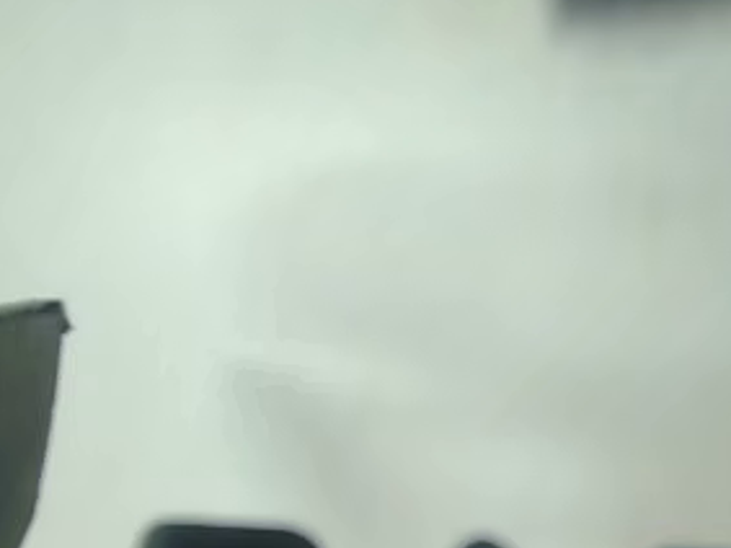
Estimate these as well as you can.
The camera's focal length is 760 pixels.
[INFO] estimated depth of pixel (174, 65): 16cm
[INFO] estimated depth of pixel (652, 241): 13cm
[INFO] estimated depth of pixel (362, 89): 15cm
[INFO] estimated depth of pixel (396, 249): 15cm
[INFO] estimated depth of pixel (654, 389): 13cm
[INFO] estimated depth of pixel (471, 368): 14cm
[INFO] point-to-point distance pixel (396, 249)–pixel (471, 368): 3cm
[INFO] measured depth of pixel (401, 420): 14cm
